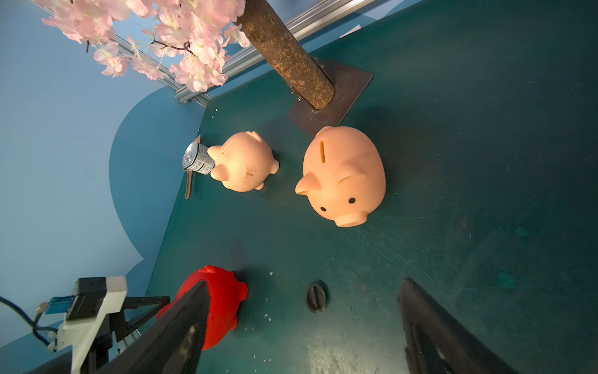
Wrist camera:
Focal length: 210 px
If I poke the left side of the pink pig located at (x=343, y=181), as seen in the image, does it move closer to the red piggy bank?
a. yes
b. no
b. no
If this photo were turned upside down, which would then appear lower in it: the pink pig or the red piggy bank?
a. the pink pig
b. the red piggy bank
a. the pink pig
Of the pink pig or the red piggy bank, which one would someone be wrong to call the one on the left in this photo?
a. the pink pig
b. the red piggy bank
a. the pink pig
